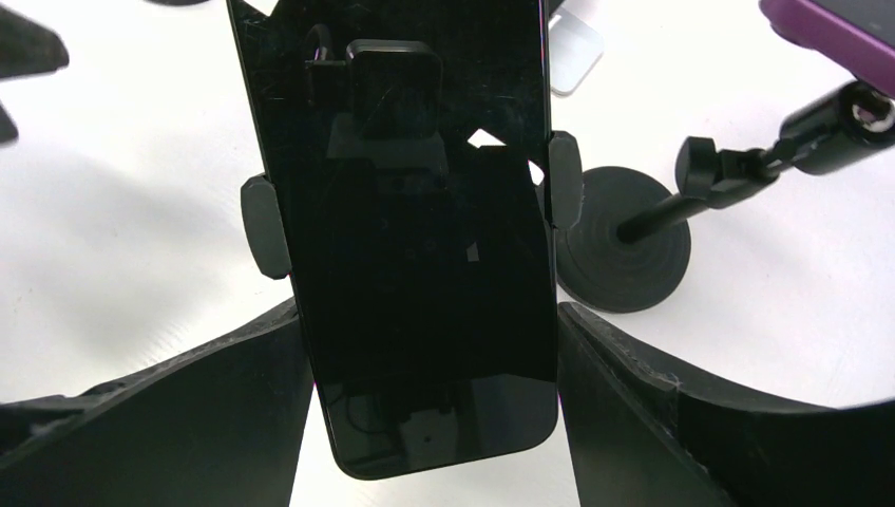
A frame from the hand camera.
In this image, the depth of the purple phone is roughly 10.6 cm.
Taken left-right from the claw, the phone stand seen at (623, 252) is located 13.2 cm to the right.
To bring the tool in line with the purple phone, nudge it right.
Along the tool axis, the phone stand seen at (623, 252) sits beyond the tool tip by 13.0 cm.
